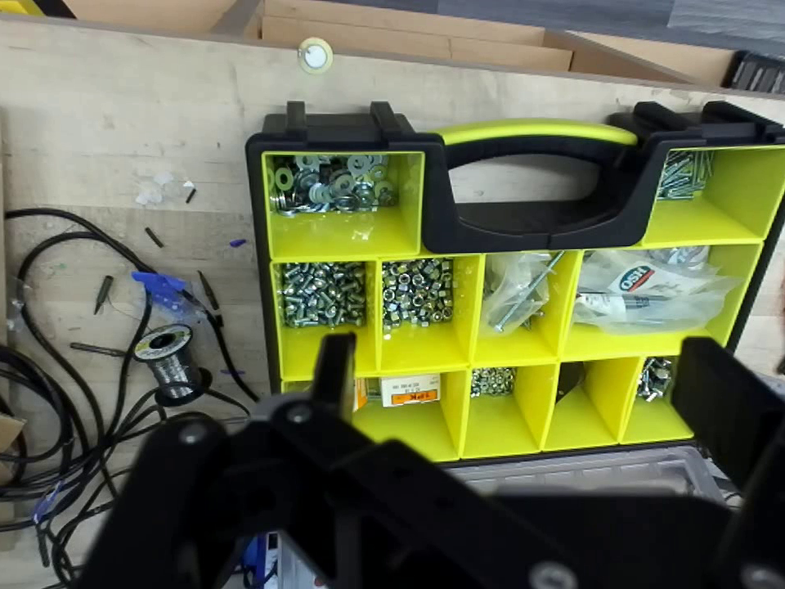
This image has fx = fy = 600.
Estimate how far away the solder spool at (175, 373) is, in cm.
55.5
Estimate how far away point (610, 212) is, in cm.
46.9
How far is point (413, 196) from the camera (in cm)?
46.1
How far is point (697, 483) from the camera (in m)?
0.60
